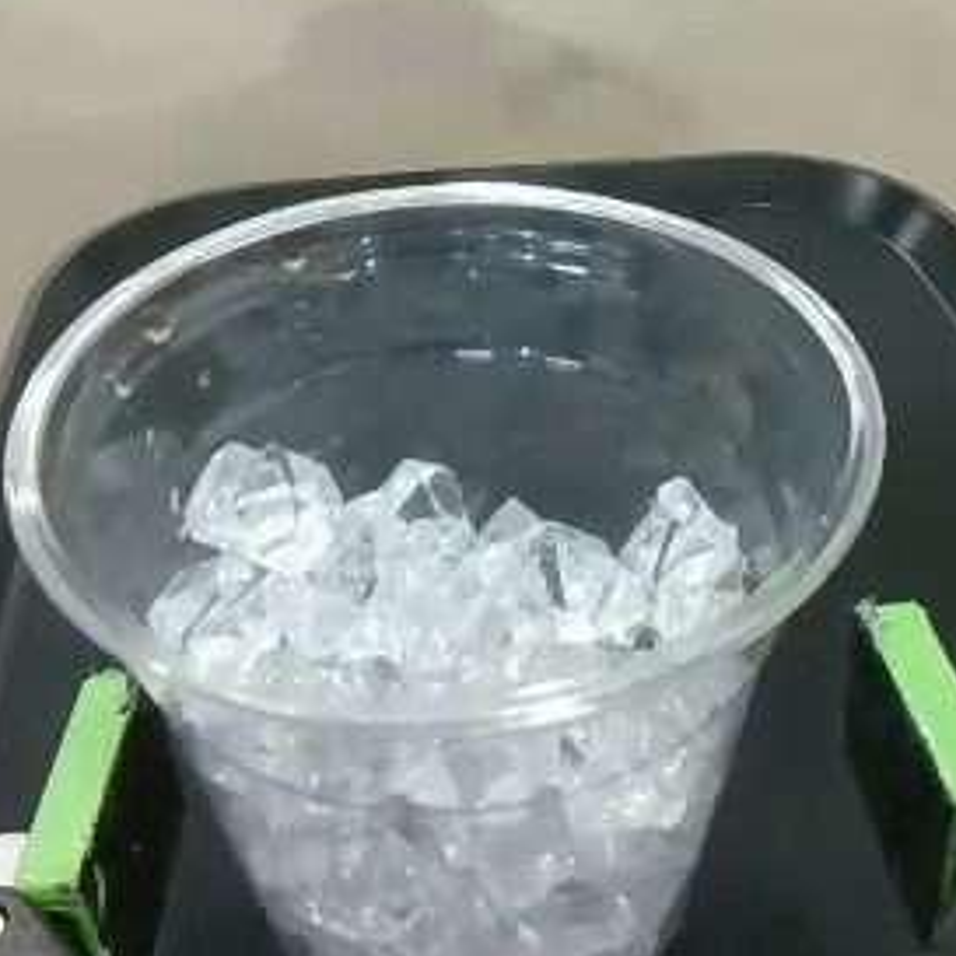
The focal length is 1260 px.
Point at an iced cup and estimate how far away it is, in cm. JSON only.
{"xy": [470, 863], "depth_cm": 12.6}
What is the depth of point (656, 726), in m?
0.121
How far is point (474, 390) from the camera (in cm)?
17.2
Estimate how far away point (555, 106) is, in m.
0.458
